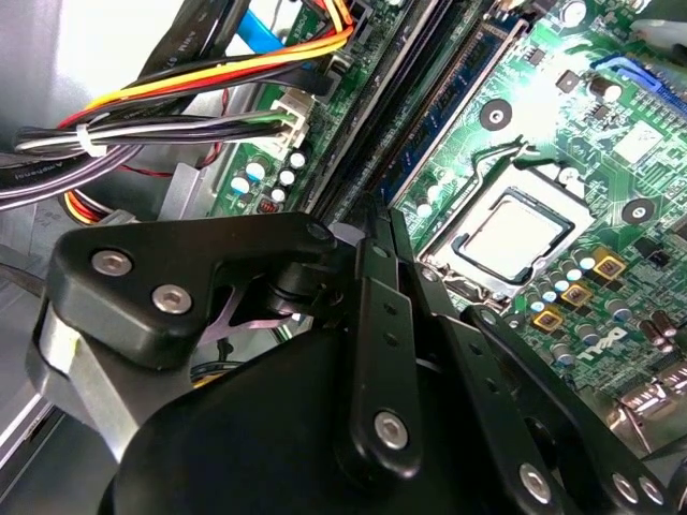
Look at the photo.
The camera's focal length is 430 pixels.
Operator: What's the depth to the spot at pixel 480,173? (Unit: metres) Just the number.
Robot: 0.170
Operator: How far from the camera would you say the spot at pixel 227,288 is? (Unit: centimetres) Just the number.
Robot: 9.9
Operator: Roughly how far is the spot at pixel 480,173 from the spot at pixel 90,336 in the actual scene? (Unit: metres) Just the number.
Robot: 0.146
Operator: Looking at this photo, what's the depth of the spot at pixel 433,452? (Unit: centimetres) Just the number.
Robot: 7.4
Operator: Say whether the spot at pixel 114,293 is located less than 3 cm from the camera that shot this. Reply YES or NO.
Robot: NO
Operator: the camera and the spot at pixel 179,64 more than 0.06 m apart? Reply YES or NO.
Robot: YES
